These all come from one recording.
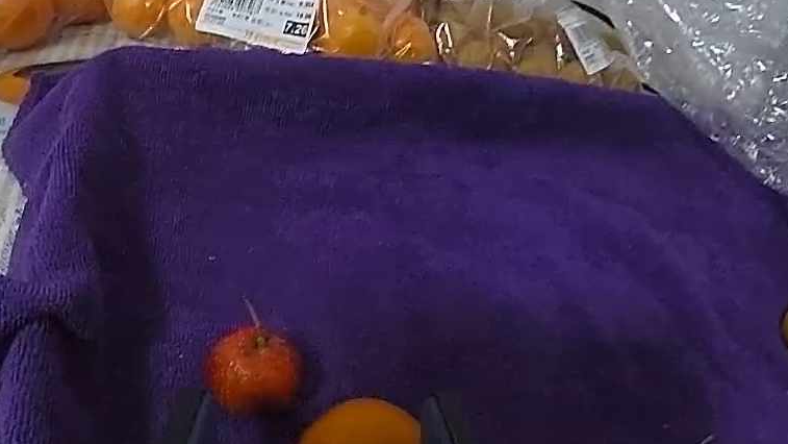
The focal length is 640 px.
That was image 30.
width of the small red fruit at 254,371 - 24 mm
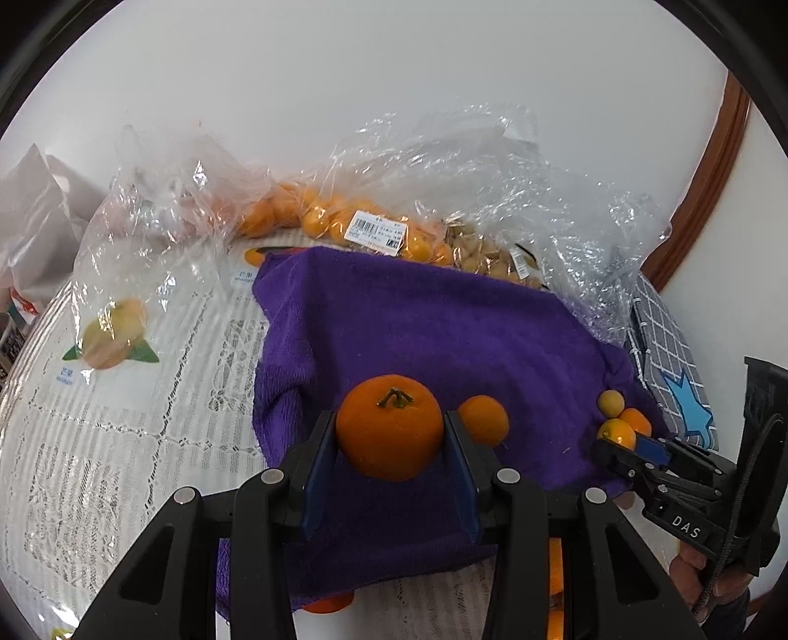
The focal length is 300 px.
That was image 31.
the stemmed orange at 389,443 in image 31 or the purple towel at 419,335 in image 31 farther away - the purple towel
